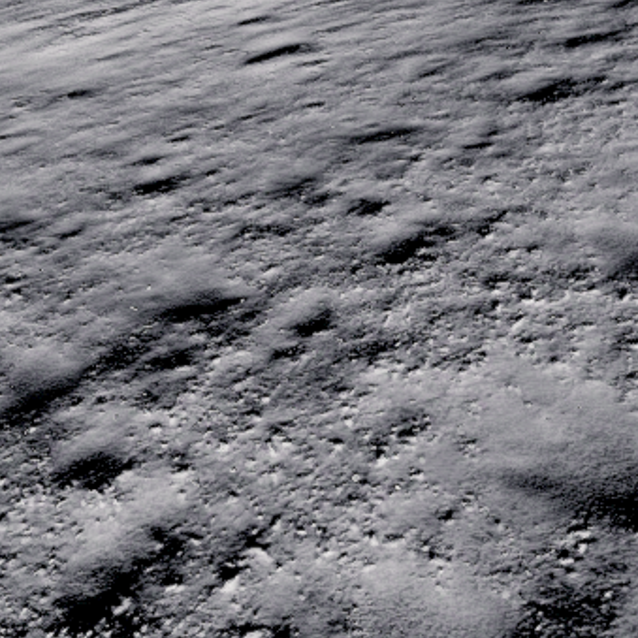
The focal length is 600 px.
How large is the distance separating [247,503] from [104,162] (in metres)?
7.01

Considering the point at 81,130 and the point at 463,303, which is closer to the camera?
the point at 463,303

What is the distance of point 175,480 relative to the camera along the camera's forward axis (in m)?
4.76

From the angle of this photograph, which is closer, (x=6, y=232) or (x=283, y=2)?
(x=6, y=232)

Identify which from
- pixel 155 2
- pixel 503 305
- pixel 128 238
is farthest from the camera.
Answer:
pixel 155 2

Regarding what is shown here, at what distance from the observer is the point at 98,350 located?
19.7ft

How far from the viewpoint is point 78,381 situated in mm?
5732

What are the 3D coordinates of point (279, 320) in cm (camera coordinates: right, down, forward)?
(-40, -1, 592)

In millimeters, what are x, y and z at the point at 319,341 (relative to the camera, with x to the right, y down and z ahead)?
(-22, 172, 5631)

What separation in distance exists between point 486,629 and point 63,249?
631 cm

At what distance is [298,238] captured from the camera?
6927mm

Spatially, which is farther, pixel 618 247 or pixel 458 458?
pixel 618 247

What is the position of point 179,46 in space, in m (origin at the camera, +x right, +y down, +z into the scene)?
(-3.50, -6.85, 14.00)

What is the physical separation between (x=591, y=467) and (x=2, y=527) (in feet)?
13.9

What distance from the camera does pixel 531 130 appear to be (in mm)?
7904

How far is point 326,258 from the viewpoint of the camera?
6547 mm

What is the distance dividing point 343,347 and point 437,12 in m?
10.0

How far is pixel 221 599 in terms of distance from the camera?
4082mm

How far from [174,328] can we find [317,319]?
1467mm

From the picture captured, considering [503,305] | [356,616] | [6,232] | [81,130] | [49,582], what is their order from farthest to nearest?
[81,130] > [6,232] > [503,305] > [49,582] > [356,616]

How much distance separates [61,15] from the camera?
1937 centimetres

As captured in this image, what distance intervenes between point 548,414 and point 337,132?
5.58 meters

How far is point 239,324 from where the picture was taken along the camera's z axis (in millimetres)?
5970
